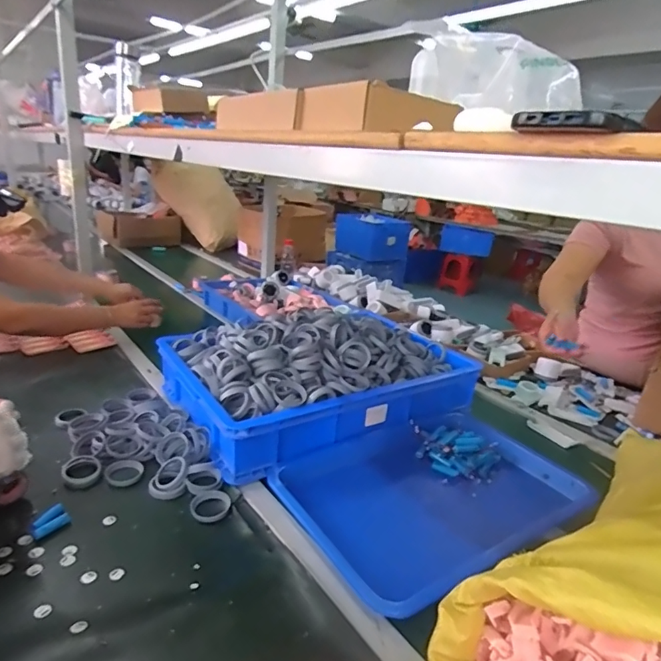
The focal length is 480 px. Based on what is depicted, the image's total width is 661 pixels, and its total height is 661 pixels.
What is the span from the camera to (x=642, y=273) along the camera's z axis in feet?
3.977

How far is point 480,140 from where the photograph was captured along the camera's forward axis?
1.330 feet

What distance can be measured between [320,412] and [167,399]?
392 millimetres

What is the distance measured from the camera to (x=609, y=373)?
4.309 feet

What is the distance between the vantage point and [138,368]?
1201mm

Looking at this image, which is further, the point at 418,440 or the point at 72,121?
the point at 72,121

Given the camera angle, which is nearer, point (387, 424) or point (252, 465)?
point (252, 465)

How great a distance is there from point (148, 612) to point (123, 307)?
884 mm

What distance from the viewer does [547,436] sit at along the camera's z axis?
1.053 metres

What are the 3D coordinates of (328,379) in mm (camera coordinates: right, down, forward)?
(-4, 93, 911)

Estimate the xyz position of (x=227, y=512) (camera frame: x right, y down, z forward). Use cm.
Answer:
(-15.9, 28.0, 73.2)

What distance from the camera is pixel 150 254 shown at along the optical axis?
258.1 centimetres

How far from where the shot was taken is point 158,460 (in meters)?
0.836

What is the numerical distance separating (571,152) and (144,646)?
63.5 centimetres

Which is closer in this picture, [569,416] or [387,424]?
[387,424]

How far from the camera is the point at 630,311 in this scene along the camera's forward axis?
50.50 inches

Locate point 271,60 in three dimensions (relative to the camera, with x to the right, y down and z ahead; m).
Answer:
(-0.211, -0.963, 1.742)

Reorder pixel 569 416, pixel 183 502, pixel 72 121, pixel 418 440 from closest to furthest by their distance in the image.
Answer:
pixel 183 502 → pixel 418 440 → pixel 569 416 → pixel 72 121

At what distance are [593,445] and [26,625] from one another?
1021 mm

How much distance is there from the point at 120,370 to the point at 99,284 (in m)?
0.444

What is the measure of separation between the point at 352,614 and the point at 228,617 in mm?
154

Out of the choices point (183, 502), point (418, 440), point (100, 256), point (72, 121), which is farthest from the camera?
point (100, 256)

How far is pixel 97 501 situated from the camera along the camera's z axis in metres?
0.744
